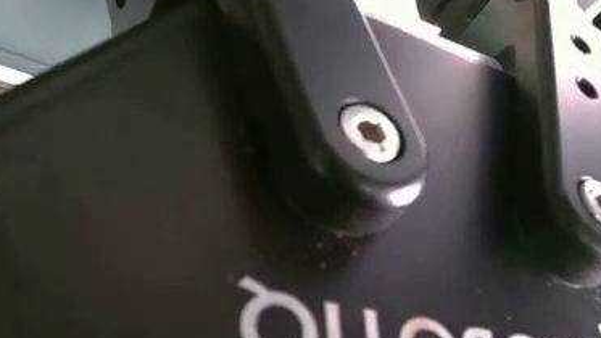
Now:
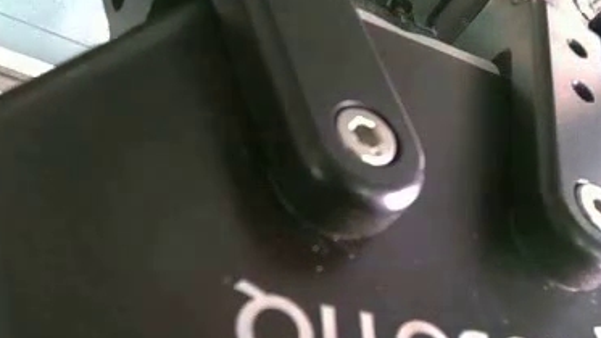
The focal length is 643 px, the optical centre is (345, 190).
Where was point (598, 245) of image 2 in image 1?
moved
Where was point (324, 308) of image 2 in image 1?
moved
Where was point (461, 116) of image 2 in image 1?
moved
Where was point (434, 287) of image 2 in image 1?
moved
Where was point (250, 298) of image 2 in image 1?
moved
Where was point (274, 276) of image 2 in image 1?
moved
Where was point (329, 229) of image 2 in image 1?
moved
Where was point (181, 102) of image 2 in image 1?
on the gripper
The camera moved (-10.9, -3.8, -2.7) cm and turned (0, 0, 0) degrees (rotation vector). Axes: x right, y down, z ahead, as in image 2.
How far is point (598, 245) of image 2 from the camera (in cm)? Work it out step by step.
Same point in image 1: it moved, so can't triangulate
Estimated depth ≈ 8.4 cm
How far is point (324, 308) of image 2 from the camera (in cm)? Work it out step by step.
Same point in image 1: it moved, so can't triangulate
Estimated depth ≈ 7.0 cm
